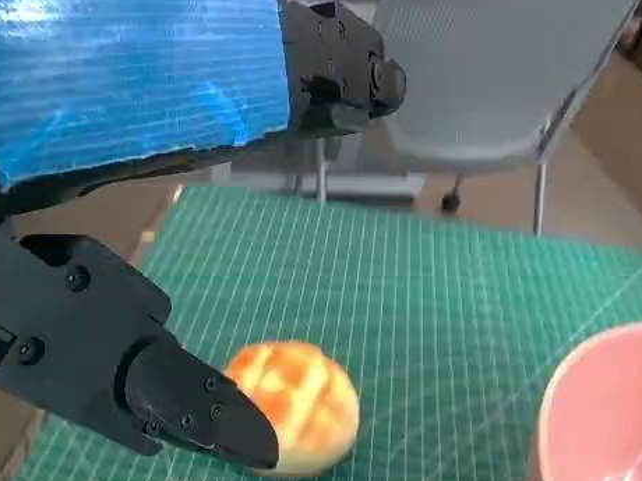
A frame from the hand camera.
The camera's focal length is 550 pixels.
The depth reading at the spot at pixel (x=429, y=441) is 12.3 in.
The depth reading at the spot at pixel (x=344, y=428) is 10.6 in.
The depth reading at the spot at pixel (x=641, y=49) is 100.4 in.
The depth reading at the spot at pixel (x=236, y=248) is 16.5 in.
